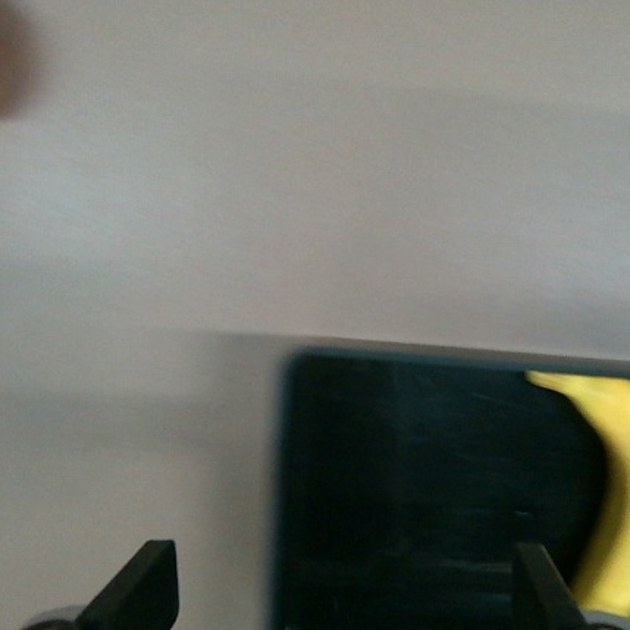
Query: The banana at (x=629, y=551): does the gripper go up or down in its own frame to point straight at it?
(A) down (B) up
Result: (A) down
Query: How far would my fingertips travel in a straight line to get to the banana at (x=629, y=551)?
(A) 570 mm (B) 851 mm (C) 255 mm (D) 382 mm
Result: (C) 255 mm
